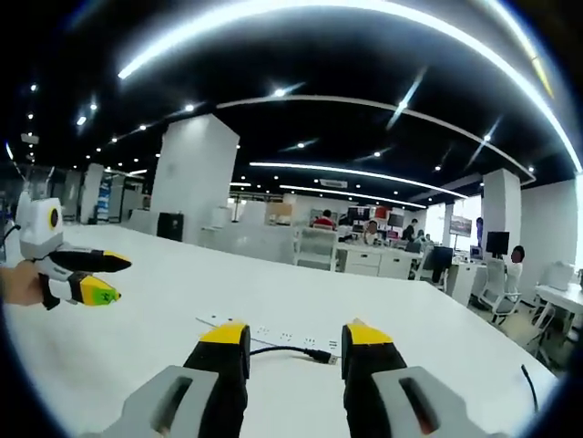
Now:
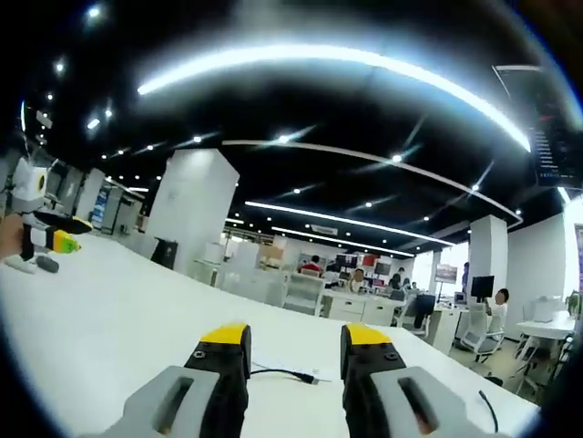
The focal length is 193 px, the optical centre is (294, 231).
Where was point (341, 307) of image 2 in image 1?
[356, 261]
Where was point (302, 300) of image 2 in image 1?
[316, 256]
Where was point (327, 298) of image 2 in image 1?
[342, 252]
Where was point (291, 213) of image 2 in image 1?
[298, 170]
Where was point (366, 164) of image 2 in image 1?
[371, 112]
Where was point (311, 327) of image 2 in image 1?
[326, 286]
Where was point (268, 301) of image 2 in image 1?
[281, 260]
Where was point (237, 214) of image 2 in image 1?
[243, 177]
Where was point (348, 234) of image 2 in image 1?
[358, 186]
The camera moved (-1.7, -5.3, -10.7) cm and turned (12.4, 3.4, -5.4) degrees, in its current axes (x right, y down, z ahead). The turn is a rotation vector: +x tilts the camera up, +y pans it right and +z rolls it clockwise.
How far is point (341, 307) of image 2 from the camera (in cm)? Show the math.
Same point in image 1: (356, 261)
Lens distortion: too large to triangulate
Estimated depth ~ 212.6 cm
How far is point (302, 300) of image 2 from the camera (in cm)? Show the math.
Same point in image 1: (316, 256)
Lens distortion: small
Without the rotation = (316, 256) rotated by (-12.4, -3.4, 5.4) degrees = (301, 302)
Disparity in y = 302 - 300 = 2 px, too small to triangulate
Estimated depth ~ 220.6 cm
